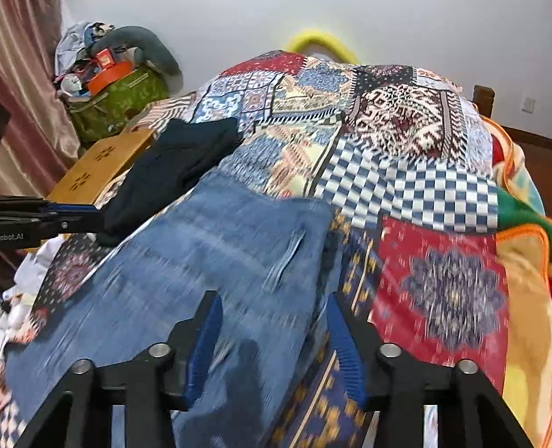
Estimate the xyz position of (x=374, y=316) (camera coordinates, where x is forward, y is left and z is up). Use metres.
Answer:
(0.225, -0.089, -0.083)

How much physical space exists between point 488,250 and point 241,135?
0.527 metres

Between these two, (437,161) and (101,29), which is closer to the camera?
(437,161)

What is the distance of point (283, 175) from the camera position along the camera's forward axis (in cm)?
33.2

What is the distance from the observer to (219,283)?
0.183 meters

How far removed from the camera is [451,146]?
1.063 feet

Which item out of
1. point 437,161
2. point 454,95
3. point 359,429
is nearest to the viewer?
point 359,429

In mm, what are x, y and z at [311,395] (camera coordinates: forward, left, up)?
(168, -26, -124)

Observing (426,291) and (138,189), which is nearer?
(426,291)

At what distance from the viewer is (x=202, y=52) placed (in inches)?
53.22

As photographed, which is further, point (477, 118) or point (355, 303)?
point (477, 118)

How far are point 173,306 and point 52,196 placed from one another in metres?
0.855

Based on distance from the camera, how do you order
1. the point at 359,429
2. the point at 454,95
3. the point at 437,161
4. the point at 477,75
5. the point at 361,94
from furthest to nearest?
the point at 477,75, the point at 361,94, the point at 454,95, the point at 437,161, the point at 359,429

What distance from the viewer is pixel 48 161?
1.222 meters

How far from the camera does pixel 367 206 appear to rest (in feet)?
1.074

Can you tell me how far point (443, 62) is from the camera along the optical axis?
1029 mm

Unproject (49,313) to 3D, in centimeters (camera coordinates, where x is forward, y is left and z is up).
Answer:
(32.6, 38.8, -15.0)

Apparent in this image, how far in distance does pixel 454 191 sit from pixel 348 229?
0.538ft

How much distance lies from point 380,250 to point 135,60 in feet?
5.580

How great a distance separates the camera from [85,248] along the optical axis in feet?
1.396

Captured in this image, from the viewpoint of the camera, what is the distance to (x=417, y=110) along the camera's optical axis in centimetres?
37.2

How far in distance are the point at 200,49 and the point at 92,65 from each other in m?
0.746

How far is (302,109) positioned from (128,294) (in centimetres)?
49.2
